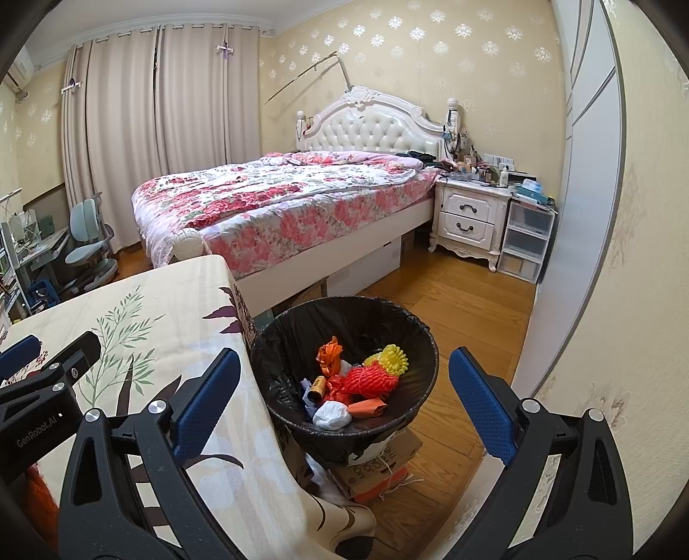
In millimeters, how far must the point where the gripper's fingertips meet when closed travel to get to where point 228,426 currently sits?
159

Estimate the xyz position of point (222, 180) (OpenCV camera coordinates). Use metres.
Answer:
(-0.730, -0.578, 1.382)

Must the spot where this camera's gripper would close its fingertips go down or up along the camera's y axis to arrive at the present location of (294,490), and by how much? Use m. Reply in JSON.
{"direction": "down", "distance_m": 0.127}

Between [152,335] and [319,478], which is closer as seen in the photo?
[152,335]

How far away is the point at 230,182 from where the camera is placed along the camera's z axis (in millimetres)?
1257

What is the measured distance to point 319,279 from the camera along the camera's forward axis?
3.794 feet

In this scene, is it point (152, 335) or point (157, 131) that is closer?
point (152, 335)

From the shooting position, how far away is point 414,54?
1665 millimetres

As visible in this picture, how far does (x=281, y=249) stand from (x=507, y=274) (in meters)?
1.537

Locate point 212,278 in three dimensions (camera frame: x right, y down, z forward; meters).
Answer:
(-0.229, 0.000, 0.418)

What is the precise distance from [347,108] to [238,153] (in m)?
1.472

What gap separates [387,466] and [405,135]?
230.1 cm

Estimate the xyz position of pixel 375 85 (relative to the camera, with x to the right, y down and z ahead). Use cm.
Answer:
(28.2, -183.2, 203.7)

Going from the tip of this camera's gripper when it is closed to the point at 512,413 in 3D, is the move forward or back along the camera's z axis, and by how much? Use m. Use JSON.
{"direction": "back", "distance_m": 0.066}

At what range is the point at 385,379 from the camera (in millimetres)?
360

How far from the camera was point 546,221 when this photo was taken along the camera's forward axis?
1330mm

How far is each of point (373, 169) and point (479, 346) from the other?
117.3cm

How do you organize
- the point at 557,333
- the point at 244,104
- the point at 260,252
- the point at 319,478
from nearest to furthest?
1. the point at 557,333
2. the point at 319,478
3. the point at 260,252
4. the point at 244,104

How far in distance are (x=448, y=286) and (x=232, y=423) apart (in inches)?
59.89

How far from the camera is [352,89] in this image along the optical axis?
83.79 inches

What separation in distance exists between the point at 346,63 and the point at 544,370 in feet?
9.743

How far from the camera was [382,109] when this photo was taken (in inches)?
80.79

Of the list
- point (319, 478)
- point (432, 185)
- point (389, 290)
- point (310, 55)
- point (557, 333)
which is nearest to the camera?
point (557, 333)

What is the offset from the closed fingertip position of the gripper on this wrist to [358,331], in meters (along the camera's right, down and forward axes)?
(0.023, 0.064, 0.363)

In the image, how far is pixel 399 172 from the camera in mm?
1500

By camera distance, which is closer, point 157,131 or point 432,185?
point 432,185

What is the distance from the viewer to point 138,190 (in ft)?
4.884
